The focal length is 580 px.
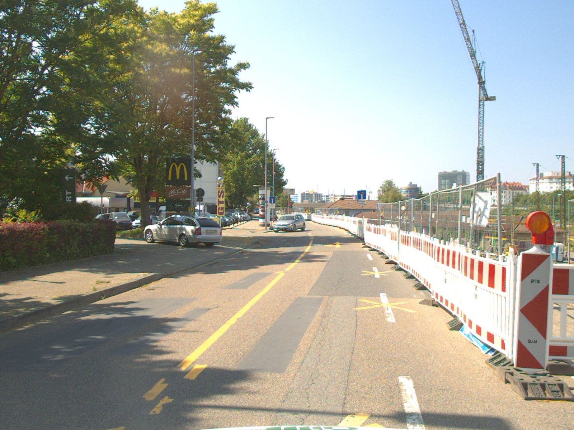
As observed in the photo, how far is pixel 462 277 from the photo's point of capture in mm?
8209

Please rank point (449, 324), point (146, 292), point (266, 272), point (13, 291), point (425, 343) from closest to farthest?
point (425, 343)
point (449, 324)
point (13, 291)
point (146, 292)
point (266, 272)

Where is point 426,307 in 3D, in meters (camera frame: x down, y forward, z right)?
(1.49, 9.73, 2.34)

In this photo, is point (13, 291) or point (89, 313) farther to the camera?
point (13, 291)

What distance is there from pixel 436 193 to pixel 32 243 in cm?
1003

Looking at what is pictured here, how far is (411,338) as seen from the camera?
285 inches

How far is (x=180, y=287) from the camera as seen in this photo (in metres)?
12.7

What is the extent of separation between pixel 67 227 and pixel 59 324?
8.83 m

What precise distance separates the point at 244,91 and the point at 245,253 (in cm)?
1735

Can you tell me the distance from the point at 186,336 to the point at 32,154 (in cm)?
1415

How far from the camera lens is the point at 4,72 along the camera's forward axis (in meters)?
19.3

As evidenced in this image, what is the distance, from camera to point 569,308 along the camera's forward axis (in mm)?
9934

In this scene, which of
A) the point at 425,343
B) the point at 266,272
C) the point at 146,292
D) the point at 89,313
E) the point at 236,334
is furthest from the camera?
the point at 266,272

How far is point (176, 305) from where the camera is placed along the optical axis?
1012cm

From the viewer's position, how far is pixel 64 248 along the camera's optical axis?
1636cm

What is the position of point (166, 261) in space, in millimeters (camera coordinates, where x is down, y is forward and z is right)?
(1465, 19282, -4017)

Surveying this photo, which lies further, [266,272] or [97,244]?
[97,244]

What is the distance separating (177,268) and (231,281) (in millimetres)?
3625

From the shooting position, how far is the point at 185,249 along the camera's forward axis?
2506 centimetres

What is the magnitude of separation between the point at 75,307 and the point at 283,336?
440 cm

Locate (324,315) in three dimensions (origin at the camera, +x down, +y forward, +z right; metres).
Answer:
(1.46, 8.84, 0.58)

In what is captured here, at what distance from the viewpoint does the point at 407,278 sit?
1404 centimetres

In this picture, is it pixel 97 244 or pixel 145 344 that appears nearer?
pixel 145 344
